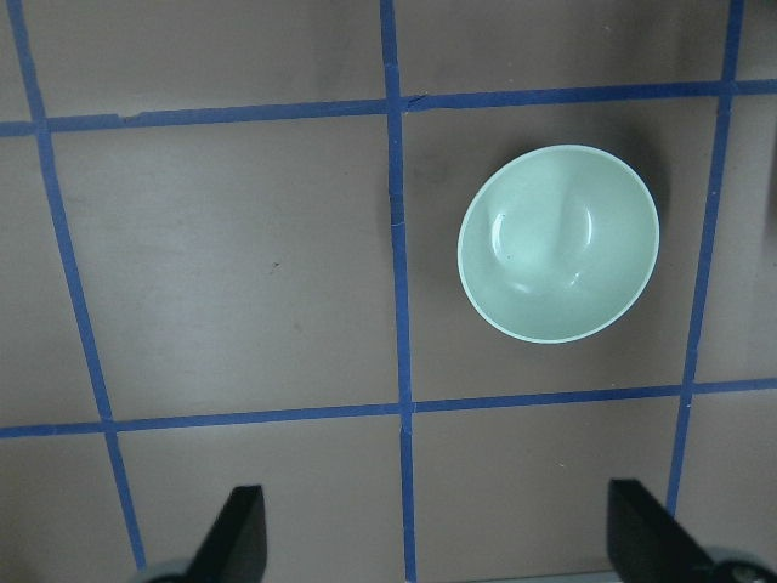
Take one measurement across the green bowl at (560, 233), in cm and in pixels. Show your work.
Actual size: about 13.3 cm
Edges: (558, 146), (558, 341)
Size in pixels = 341 - 146 = 195 px
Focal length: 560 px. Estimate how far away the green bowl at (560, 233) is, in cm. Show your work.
Distance = focal length * actual size / size in pixels = 560 * 13.3 / 195 = 38.2 cm
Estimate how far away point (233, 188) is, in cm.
40.7
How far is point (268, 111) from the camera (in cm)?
39.1
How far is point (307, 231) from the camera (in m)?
0.419
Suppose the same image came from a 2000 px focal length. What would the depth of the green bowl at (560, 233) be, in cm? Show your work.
Distance = focal length * actual size / size in pixels = 2000 * 13.3 / 195 = 136.4 cm
